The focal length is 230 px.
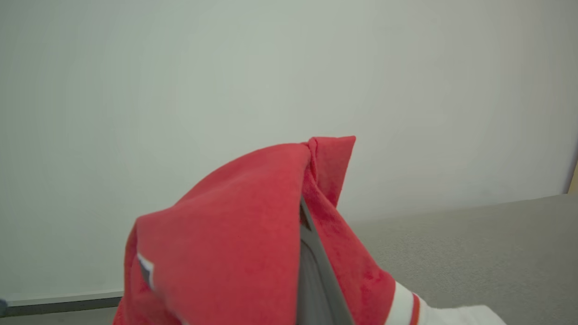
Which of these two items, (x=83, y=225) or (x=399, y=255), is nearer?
(x=399, y=255)

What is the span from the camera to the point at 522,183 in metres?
0.90

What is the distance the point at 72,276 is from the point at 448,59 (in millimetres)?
1367

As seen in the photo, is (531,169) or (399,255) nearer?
(399,255)

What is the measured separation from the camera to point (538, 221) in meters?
0.45

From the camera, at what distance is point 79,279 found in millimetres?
660

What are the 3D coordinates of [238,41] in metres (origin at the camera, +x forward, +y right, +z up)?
(0.618, -0.133, 0.318)

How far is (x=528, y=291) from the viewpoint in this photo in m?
0.28

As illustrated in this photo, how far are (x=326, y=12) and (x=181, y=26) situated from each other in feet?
1.25

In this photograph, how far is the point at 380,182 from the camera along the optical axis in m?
0.77

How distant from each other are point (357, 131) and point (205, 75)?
46.7 centimetres

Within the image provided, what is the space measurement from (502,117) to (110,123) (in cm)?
126.4

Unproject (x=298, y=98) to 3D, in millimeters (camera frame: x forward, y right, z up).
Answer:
(674, 27, 184)

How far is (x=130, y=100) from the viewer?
0.60m

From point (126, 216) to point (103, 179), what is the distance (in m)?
0.12

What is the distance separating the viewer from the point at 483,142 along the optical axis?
810 millimetres

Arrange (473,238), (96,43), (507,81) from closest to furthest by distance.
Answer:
(473,238), (96,43), (507,81)

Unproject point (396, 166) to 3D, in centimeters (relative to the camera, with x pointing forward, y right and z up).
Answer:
(77.1, 36.5, -1.2)

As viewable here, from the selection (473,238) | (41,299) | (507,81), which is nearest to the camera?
(473,238)

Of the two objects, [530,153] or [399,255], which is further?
[530,153]

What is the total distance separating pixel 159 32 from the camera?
0.58m

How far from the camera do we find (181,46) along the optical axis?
598mm

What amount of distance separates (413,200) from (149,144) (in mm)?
879
